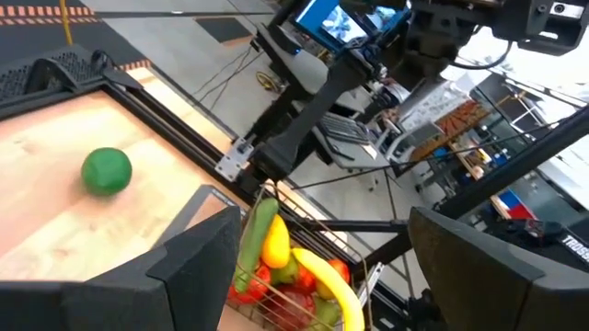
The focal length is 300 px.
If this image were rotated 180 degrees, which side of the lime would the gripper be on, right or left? left
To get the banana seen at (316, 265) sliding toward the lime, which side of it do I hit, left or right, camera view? right
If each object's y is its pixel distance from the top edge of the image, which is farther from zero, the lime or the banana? the banana
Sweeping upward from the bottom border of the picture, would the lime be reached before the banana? no
